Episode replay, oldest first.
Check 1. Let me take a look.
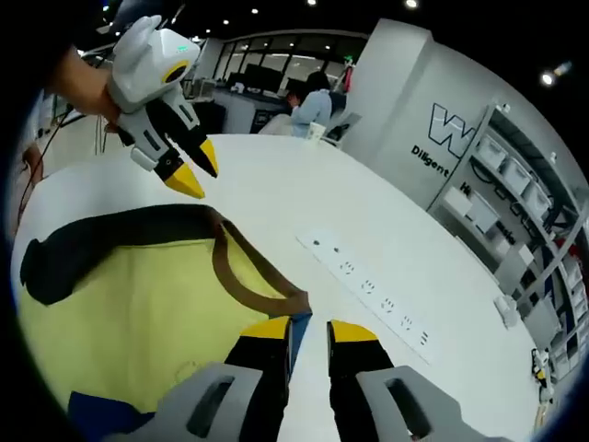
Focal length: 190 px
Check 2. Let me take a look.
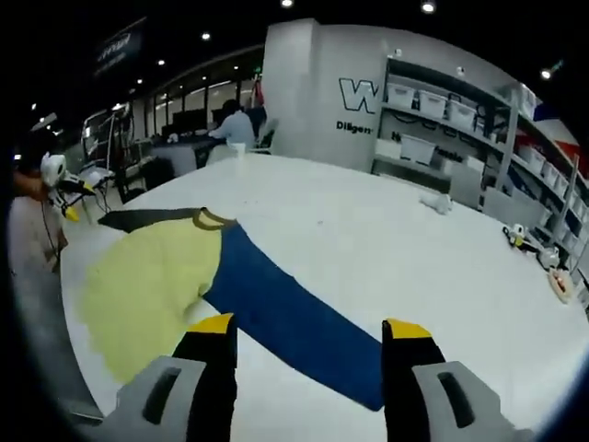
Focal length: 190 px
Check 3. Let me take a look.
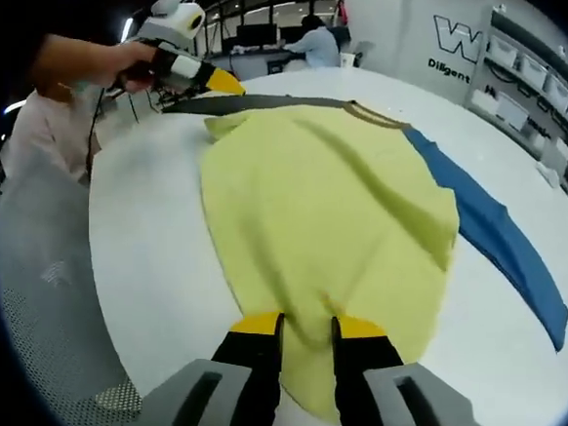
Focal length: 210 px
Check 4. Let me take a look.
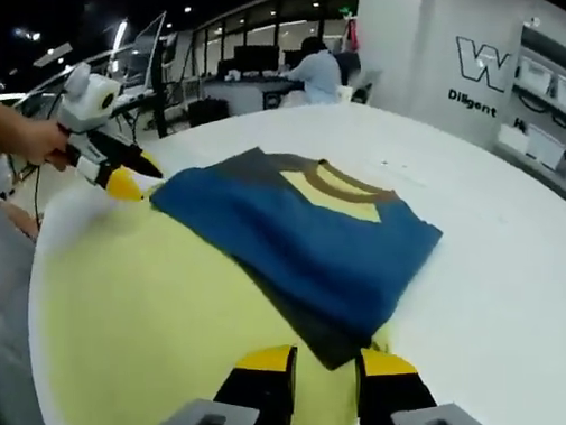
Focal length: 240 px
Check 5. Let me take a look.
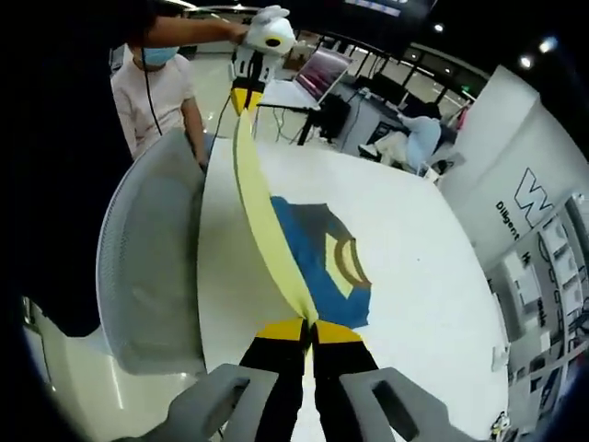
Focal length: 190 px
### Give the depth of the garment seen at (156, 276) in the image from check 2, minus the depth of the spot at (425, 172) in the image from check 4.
-9.8 cm

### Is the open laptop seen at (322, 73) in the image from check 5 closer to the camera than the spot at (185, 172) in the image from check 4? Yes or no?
no

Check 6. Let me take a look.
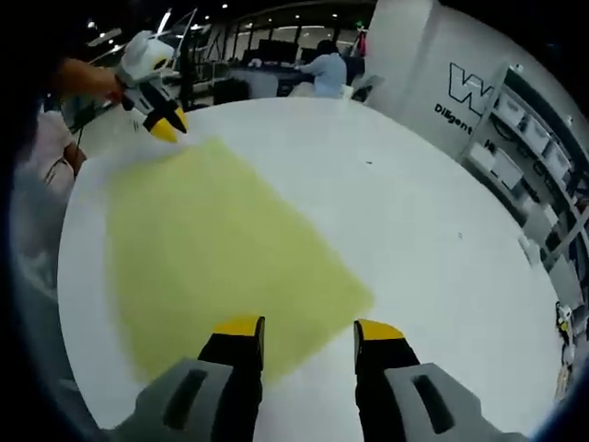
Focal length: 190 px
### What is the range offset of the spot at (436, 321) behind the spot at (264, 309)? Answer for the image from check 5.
about 10.4 cm

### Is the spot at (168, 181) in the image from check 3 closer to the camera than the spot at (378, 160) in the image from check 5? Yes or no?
yes

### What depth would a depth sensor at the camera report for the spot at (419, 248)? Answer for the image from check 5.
about 56.5 cm

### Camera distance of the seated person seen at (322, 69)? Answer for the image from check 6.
about 144.9 cm

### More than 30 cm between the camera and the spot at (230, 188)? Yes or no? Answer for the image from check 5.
yes

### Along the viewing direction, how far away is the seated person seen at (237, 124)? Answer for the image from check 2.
about 185.8 cm

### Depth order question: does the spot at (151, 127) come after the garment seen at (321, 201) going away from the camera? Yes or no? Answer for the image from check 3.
yes

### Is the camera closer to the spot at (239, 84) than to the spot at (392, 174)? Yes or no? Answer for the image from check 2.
no

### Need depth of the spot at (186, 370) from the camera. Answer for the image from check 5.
about 19.1 cm

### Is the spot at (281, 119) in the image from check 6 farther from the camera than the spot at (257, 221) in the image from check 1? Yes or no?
yes

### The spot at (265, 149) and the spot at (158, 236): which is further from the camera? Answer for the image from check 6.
the spot at (265, 149)

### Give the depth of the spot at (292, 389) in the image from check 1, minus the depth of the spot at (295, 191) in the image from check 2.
-50.3 cm

